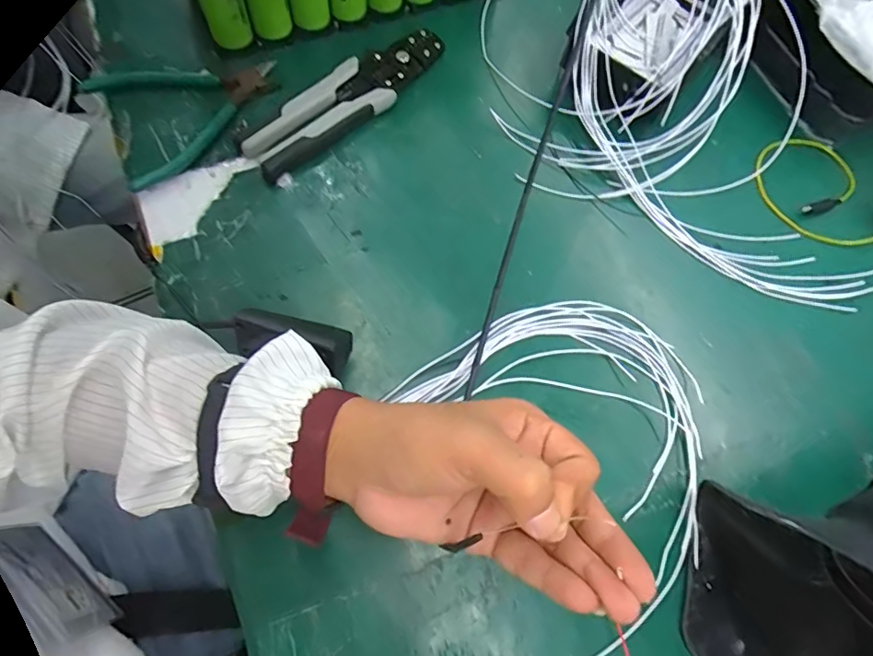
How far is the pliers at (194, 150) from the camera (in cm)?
40.9
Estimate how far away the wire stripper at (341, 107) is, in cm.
42.6
